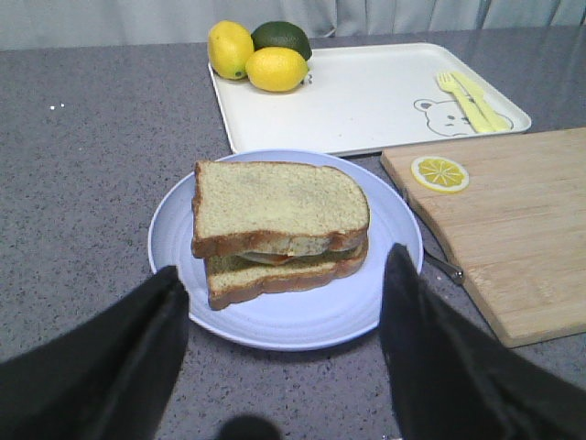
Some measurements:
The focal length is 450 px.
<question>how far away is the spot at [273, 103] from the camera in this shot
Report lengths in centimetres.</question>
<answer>58.4 cm</answer>
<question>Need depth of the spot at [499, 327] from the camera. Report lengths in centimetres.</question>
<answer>33.4 cm</answer>
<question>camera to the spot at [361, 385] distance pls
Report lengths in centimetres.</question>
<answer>31.0 cm</answer>
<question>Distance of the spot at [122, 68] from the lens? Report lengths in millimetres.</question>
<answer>642 mm</answer>
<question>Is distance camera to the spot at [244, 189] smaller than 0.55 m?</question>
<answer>yes</answer>
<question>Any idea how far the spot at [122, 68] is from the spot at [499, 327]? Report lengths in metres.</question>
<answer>0.574 m</answer>
